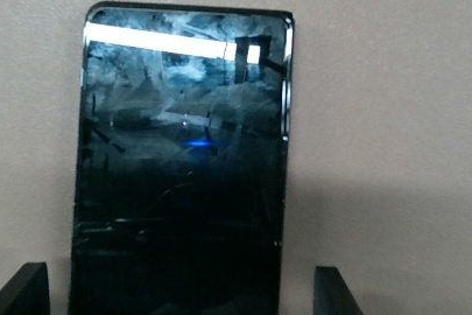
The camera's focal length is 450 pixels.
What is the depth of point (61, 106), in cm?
16.4
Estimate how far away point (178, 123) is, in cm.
15.2
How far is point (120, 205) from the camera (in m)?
0.152
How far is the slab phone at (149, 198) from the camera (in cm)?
15.1
